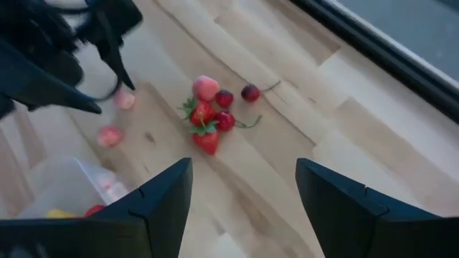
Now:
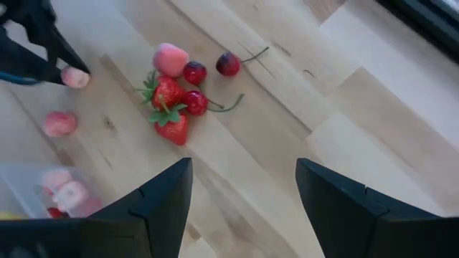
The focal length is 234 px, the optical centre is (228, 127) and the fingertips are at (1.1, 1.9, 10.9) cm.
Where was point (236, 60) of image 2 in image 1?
[257, 89]
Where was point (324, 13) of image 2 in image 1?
[321, 59]
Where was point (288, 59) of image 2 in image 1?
[296, 90]
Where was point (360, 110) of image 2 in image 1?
[352, 129]
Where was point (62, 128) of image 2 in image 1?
[112, 139]
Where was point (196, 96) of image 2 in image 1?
[226, 115]
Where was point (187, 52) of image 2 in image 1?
[218, 83]
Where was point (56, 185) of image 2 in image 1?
[104, 186]
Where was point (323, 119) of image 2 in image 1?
[324, 135]
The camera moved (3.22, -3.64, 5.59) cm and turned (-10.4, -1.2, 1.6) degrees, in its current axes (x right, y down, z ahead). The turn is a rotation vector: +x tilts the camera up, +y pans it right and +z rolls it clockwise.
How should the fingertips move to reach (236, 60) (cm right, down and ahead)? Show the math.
Same point in image 1: (257, 89)
Lens distortion: small
Corrected for the turn = (257, 89) rotated by (10.4, 1.2, -1.6) degrees = (262, 42)
Shift in x = 262 − 236 = 26 px
Pixels from centre = 262 − 228 = 34 px
Depth = (focal length × move right − pixels from centre × move ahead) ÷ shift = (234 × 3.22 − 34 × 5.59) ÷ 26 = (753.48 − 190.06) ÷ 26 = 563.42 ÷ 26 = 21.7 cm
Right of the camera = (x − centre x) × depth ÷ focal length = (236 − 228) × 21.7 ÷ 234 = 0.7 cm
Down from the camera = (y − centre y) × depth ÷ focal length = (60 − 127) × 21.7 ÷ 234 = -6.2 cm
From the fingertips = (right, down, depth) − fingertips = (0.7, -6.2, 21.7) − (1.1, 1.9, 10.9) = (-0.4, -8.1, 10.8) cm
Would closing now pinch that exact spot? no
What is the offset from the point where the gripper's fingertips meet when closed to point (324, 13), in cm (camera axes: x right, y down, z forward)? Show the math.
Same point in image 1: (321, 59)
Lens distortion: small
Corrected for the turn = (321, 59) rotated by (10.4, 1.2, -1.6) degrees = (331, 6)
Shift in x = 331 − 324 = 7 px, too small to triangulate
Estimated depth ≈ 22.3 cm
Right of the camera ≈ 9.3 cm
Down from the camera ≈ -11.0 cm
From the fingertips = (right, down, depth) − fingertips = (9.3, -11.0, 22.3) − (1.1, 1.9, 10.9) = (8.2, -12.9, 11.4) cm
Would closing now pinch that exact spot? no
